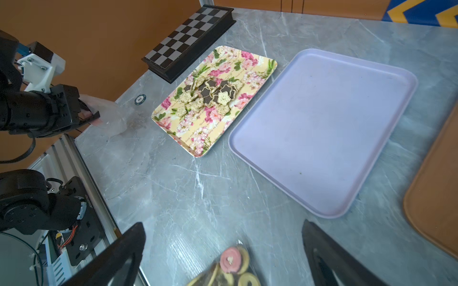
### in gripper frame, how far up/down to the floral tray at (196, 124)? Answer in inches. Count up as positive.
-2.1

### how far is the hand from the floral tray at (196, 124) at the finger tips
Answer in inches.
12.2

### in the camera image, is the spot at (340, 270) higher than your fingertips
no

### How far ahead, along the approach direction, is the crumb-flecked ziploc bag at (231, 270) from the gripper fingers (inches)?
2.2

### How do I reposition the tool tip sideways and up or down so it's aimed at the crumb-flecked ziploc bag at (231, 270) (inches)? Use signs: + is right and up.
(0.4, -6.0)

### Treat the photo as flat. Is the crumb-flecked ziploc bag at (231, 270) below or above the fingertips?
below

